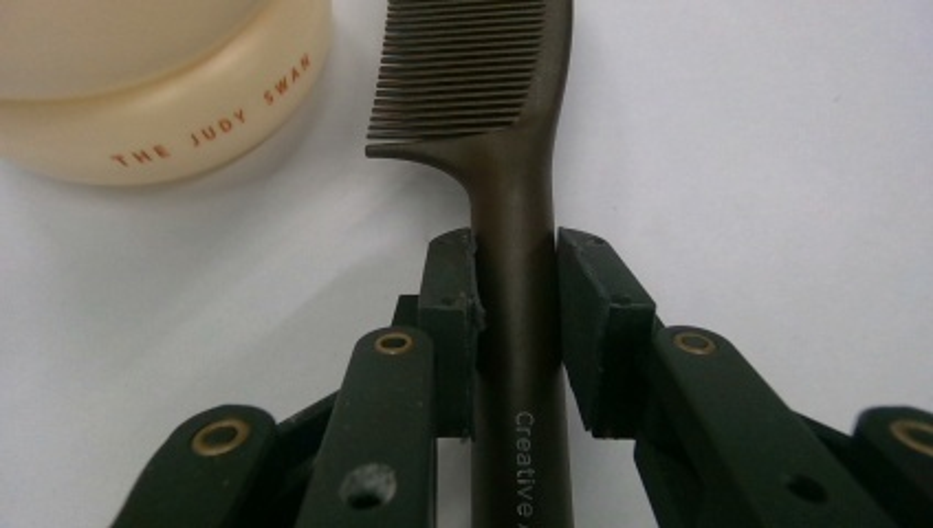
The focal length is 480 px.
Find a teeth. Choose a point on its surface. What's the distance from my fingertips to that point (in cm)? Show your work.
Where the fingertips would meet: at (510, 291), depth ≈ 11.2 cm
Teeth: at (460, 42), depth ≈ 10.8 cm
Forward = object depth - fingertip depth = 10.8 - 11.2 = -0.4 cm
Right of the fingertips ≈ -1.1 cm
Down from the fingertips ≈ -5.7 cm
Distance = √(forward² + right² + down²) = √((-0.4)² + (-1.1)² + (-5.7)²) = 5.8 cm
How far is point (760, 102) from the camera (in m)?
0.15
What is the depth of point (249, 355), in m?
0.12
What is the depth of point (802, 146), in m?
0.14
